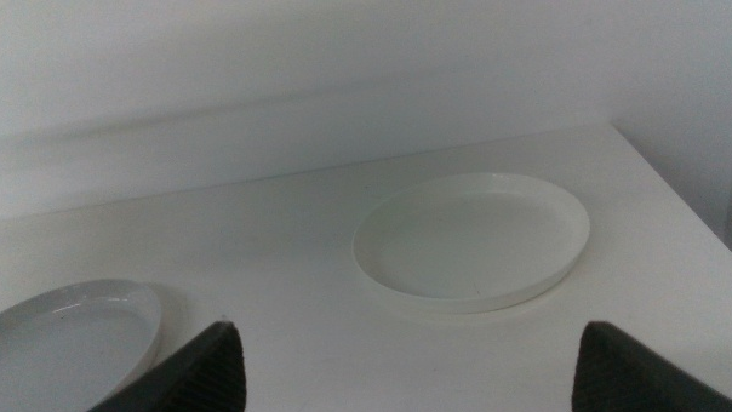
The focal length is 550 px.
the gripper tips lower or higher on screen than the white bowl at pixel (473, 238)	lower
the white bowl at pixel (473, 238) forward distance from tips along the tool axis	31.8 centimetres
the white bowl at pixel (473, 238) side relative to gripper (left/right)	right
